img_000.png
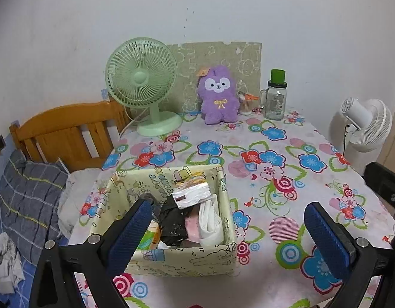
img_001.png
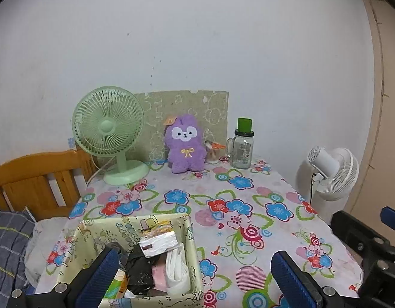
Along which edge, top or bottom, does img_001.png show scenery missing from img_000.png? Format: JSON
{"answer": "top"}
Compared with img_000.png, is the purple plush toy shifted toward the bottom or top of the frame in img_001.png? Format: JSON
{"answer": "bottom"}
